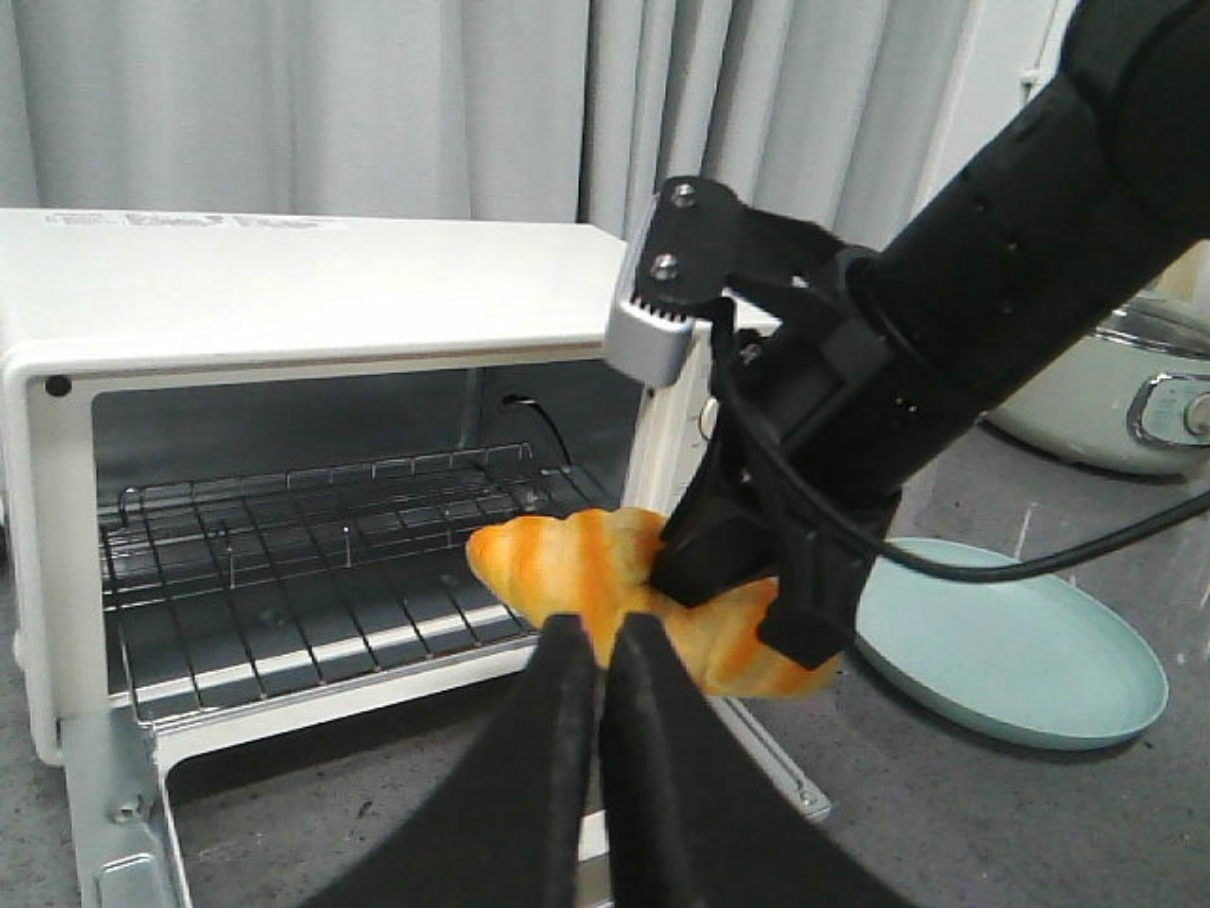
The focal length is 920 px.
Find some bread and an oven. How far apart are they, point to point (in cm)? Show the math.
Bread: pixel (587, 562), depth ≈ 34.7 cm
Oven: pixel (392, 388), depth ≈ 63.6 cm
Difference in the image plane ≈ 15.7 cm
Depth difference = 63.6 - 34.7 = 28.9 cm
Total distance = √(difference in the image plane² + depth difference²) = √(15.7² + 28.9²) = 32.9 cm
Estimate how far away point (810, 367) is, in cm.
27.4
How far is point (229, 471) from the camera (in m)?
0.597
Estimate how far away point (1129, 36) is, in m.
0.203
